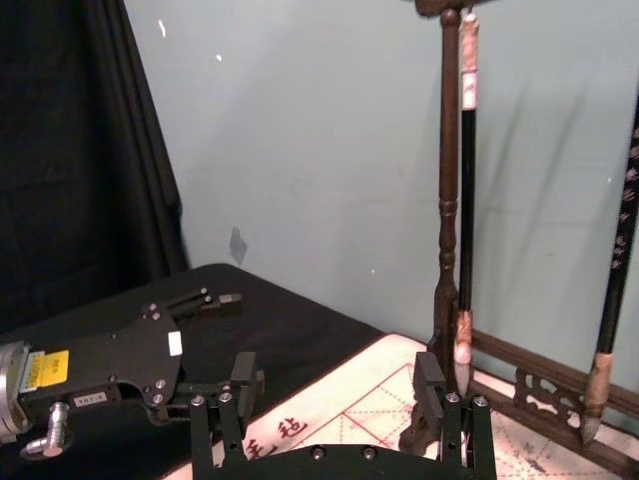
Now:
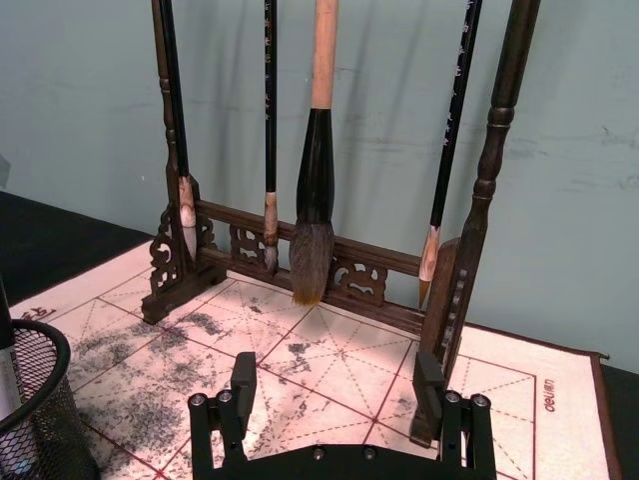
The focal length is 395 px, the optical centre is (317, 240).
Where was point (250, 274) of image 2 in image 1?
[542, 432]
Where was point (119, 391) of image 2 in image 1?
out of view
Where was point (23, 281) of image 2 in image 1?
[271, 379]
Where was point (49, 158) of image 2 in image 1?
[281, 244]
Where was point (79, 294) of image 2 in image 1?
[325, 405]
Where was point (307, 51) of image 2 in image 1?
[613, 146]
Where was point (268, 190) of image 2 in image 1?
[601, 350]
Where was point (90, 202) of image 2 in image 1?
[315, 287]
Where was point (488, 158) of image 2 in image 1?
out of view
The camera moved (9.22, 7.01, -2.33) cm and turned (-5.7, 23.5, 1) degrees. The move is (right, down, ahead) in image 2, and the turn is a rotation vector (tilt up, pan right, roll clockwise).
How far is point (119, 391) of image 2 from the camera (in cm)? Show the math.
Same point in image 1: out of view, so can't triangulate
Depth by eye ≈ 28.1 cm
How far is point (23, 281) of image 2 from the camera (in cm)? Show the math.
Same point in image 1: (271, 379)
Lens distortion: small
Corrected for the turn = (271, 379) rotated by (5.7, -23.5, -1) degrees = (95, 355)
Disparity in y = 355 - 281 = 74 px
Pixels from centre = 355 - 240 = 115 px
Depth = (focal length × move down - pixels from centre × move ahead) / disparity = (395 × 7.01 - 115 × (-2.33)) / 74 = (2768.95 - (-267.95)) / 74 = 3036.9 / 74 = 41.0 cm
